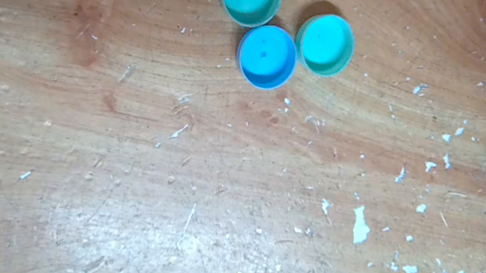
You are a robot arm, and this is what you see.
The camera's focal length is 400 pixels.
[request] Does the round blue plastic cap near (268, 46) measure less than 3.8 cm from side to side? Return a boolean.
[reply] True
